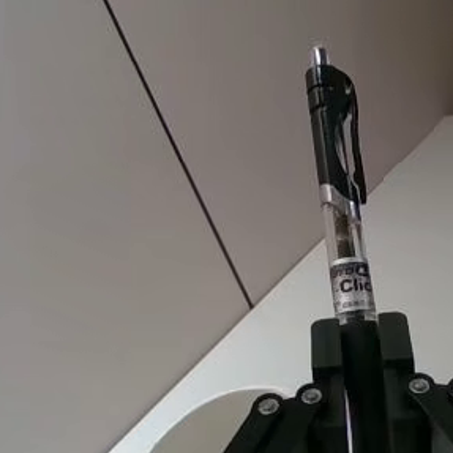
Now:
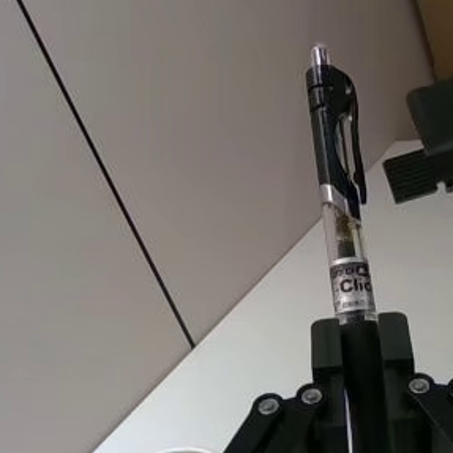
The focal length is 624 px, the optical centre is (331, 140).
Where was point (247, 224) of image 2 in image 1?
[301, 196]
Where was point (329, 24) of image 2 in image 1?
[380, 4]
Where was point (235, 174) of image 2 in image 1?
[291, 147]
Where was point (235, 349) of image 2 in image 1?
[292, 310]
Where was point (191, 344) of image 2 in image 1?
[250, 305]
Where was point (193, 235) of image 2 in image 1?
[252, 204]
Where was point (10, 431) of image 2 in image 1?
[90, 376]
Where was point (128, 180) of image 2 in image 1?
[193, 151]
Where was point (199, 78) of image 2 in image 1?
[258, 55]
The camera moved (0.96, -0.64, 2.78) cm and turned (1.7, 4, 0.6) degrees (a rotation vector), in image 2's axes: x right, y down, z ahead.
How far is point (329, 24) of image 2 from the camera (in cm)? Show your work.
Same point in image 1: (380, 4)
Lens distortion: small
With the camera's turn undone = (380, 4) rotated by (-1.7, -4, -0.6) degrees = (335, 23)
Parallax in x = 335 - 329 = 6 px, too small to triangulate
Depth by eye ≈ 80.8 cm
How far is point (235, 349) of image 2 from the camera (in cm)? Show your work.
Same point in image 1: (292, 310)
Lens distortion: small
With the camera's turn undone = (292, 310) rotated by (-1.7, -4, -0.6) degrees = (249, 332)
Parallax in y = 332 - 349 = -17 px
Pixels from centre = 332 - 140 = 192 px
Depth = (focal length * move down - pixels from centre * move ahead) / parallax = (624 * (-0.64) - 192 * 2.78) / (-17) = (-399.36 - 533.76) / (-17) = -933.12 / (-17) = 54.9 cm
